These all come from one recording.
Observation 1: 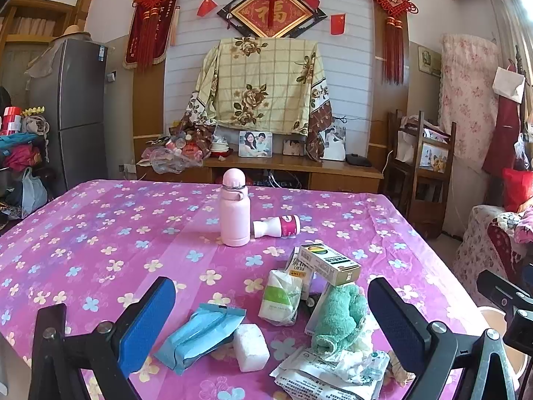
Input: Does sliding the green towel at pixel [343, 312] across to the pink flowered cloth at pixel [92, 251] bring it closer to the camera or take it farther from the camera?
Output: farther
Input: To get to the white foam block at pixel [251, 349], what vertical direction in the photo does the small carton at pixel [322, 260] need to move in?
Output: down
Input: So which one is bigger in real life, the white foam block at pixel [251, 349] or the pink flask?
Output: the pink flask
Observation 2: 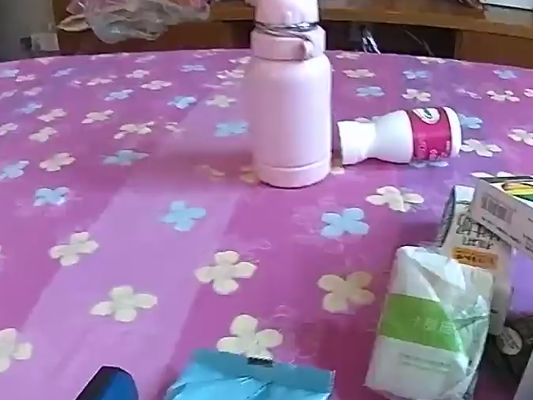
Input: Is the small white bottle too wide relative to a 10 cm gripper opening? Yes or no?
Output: no
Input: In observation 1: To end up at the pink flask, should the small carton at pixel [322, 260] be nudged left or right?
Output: left
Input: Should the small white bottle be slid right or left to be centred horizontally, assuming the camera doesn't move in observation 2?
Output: left
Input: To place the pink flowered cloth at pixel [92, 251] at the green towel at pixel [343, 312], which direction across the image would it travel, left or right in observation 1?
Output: right
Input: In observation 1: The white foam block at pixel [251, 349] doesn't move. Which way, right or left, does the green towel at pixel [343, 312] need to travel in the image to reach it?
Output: left
